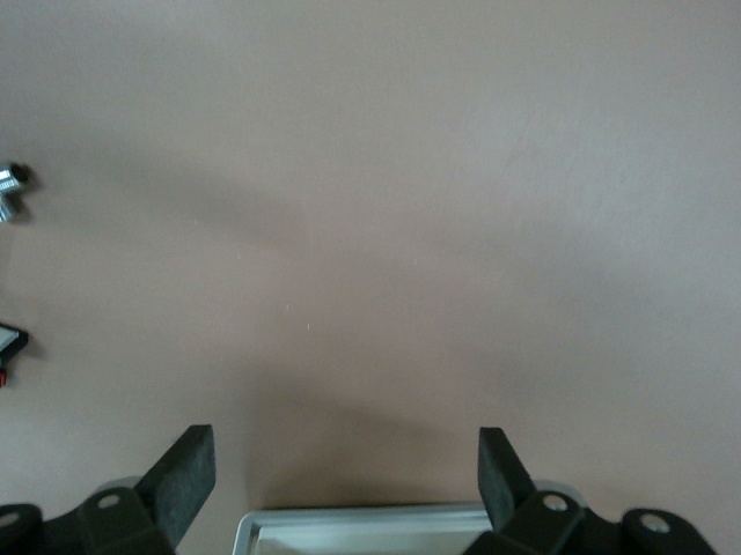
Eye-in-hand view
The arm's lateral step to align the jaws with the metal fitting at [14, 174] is 9.9 inches left.
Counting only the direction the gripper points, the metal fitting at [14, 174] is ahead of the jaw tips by 6.7 inches.
